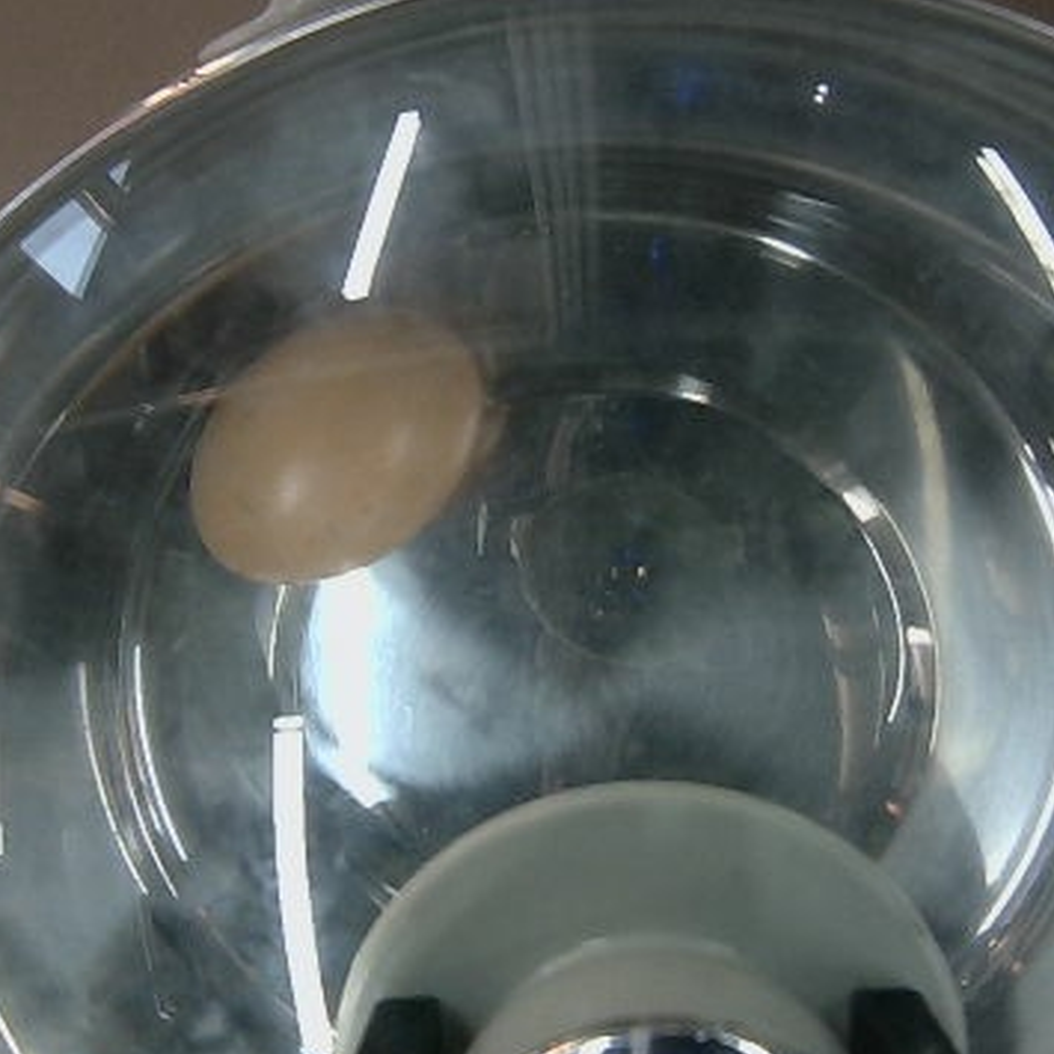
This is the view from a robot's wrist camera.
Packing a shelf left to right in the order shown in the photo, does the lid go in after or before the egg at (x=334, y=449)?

after

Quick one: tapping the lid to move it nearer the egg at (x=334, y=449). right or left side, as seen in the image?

right

